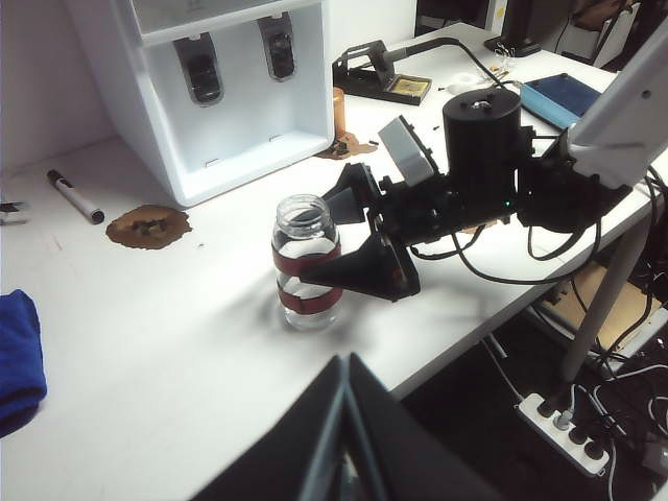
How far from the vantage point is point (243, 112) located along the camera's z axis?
65.1cm

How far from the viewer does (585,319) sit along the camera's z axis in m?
1.08

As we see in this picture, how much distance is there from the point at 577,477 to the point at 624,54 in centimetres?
220.5

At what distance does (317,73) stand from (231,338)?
1.235 feet

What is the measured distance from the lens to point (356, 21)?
3.063ft

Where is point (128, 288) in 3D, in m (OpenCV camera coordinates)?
(-0.242, 0.042, 0.537)

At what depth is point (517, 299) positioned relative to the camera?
0.50 meters

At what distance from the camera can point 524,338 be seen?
1333 mm

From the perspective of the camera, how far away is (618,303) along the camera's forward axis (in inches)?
48.83

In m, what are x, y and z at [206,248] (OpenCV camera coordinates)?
(-0.167, -0.004, 0.577)

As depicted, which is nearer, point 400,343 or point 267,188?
point 400,343

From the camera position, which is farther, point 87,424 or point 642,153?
point 87,424

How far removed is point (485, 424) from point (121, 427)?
95.4cm

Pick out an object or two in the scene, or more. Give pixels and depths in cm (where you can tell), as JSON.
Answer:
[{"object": "marker", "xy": [75, 195], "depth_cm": 65.3}, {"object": "water dispenser", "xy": [209, 124]}, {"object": "soldering stand", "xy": [381, 74], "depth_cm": 82.9}, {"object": "water bottle", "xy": [306, 261]}, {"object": "small copper cylinder", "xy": [339, 110], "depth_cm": 72.8}]

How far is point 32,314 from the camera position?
0.50m

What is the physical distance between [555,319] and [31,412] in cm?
121.0

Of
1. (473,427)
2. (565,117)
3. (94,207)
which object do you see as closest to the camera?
(94,207)

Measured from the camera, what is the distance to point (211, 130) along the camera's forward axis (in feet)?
2.10
